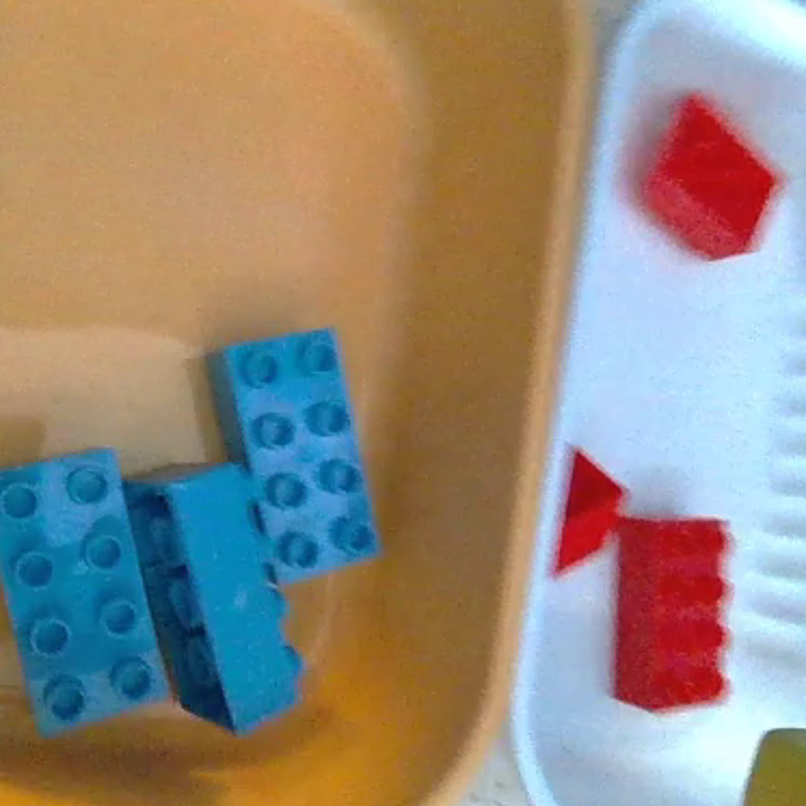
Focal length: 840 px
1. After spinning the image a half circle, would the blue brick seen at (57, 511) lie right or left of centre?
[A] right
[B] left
A
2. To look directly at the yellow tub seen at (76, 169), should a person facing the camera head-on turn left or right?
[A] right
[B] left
A
